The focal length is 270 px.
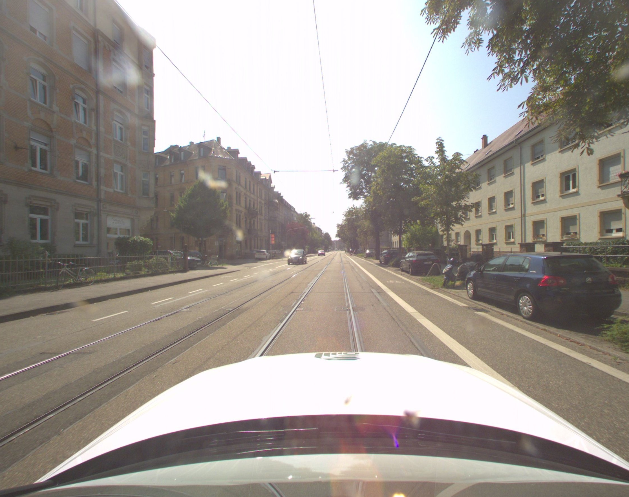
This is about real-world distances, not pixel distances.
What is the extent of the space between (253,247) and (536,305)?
168 ft

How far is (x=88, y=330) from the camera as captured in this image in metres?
5.82

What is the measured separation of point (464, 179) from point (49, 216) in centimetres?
2344

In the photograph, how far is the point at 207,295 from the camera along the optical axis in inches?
381

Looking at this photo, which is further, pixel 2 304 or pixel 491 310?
pixel 2 304

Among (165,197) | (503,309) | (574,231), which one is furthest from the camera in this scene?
(165,197)

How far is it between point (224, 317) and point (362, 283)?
23.4 feet

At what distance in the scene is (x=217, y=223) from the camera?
93.1 feet

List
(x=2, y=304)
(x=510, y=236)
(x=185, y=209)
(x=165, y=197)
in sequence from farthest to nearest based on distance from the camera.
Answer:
1. (x=165, y=197)
2. (x=185, y=209)
3. (x=510, y=236)
4. (x=2, y=304)

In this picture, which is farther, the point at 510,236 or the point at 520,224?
the point at 510,236

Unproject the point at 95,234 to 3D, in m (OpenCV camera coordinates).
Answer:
(-14.98, -0.95, 19.93)

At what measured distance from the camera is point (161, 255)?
66.3ft

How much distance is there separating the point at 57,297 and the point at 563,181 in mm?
27181

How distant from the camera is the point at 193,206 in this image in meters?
27.5

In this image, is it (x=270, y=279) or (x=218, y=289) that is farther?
(x=270, y=279)

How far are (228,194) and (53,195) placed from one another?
26.9 metres

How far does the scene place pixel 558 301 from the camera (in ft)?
17.2

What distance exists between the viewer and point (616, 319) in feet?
13.3

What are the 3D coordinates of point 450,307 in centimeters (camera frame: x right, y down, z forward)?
(372, 159, 722)

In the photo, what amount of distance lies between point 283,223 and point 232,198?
3369 centimetres

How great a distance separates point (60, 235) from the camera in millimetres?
17593

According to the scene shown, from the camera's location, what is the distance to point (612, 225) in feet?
46.6

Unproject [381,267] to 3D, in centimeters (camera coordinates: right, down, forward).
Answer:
(575, 162, 2294)
